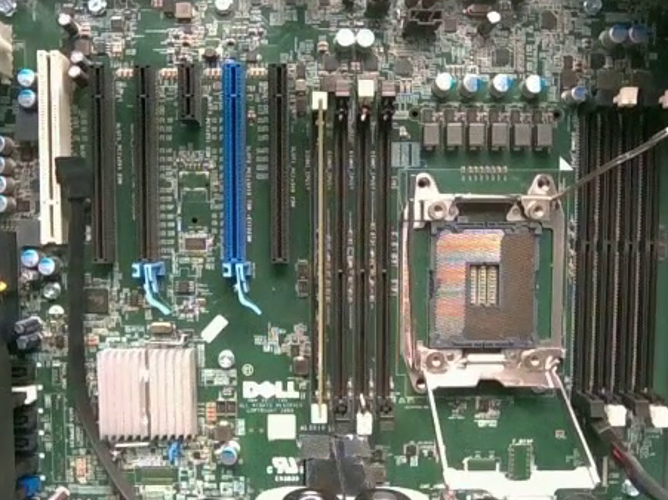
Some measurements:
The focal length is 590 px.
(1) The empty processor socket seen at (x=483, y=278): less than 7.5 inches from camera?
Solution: No
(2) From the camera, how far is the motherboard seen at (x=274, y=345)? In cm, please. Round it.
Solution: 27
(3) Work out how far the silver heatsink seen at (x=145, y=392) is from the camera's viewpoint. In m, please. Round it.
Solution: 0.26
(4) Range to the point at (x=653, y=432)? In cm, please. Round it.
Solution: 29
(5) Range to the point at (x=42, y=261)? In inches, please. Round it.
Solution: 10
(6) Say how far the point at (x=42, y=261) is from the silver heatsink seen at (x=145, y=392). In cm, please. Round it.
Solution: 8
